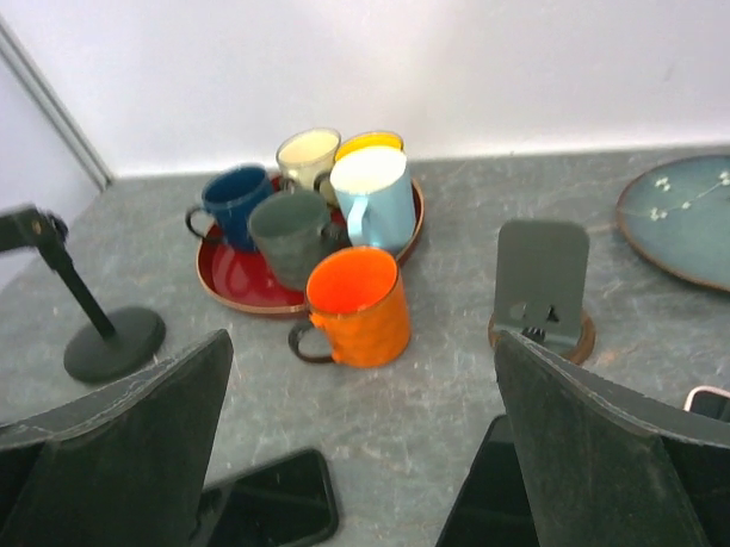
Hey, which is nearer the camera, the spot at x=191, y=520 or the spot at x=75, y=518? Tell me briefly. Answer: The spot at x=75, y=518, by the look of it.
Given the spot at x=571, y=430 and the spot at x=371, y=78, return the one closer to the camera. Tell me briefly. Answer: The spot at x=571, y=430 is nearer.
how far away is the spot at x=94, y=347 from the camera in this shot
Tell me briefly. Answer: Its depth is about 53.5 cm.
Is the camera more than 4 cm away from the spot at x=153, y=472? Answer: yes
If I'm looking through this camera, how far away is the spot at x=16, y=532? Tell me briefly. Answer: Its depth is about 6.1 cm.
